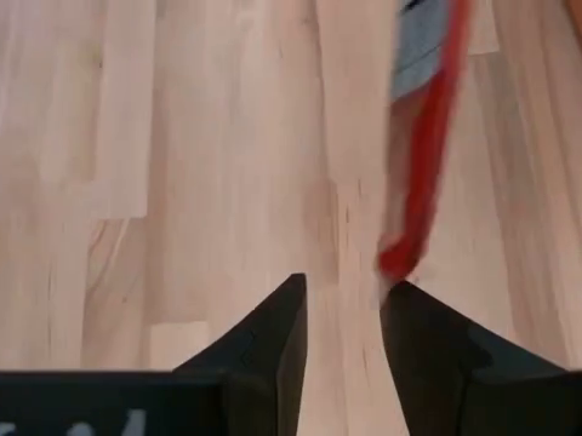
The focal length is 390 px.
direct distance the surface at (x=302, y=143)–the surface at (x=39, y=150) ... 213 mm
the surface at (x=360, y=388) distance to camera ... 244 mm
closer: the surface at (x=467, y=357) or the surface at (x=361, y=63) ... The surface at (x=467, y=357)
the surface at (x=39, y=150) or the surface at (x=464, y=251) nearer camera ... The surface at (x=464, y=251)
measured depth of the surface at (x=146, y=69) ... 324 mm
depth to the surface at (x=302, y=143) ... 288 mm
